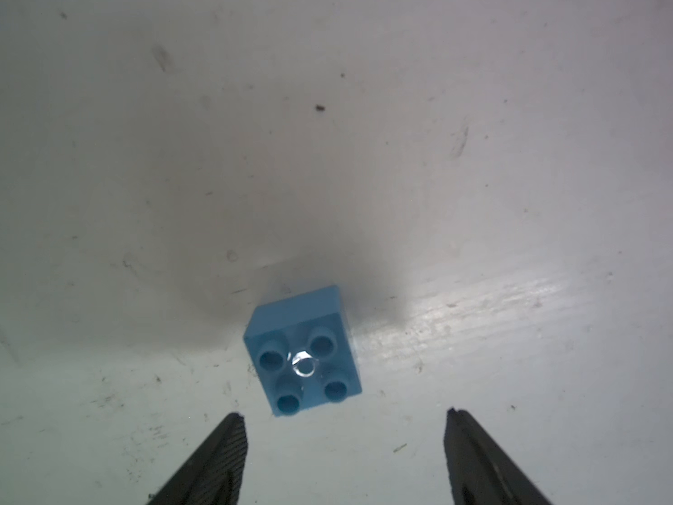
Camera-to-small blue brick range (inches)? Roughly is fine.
4
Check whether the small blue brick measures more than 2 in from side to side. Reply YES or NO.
NO
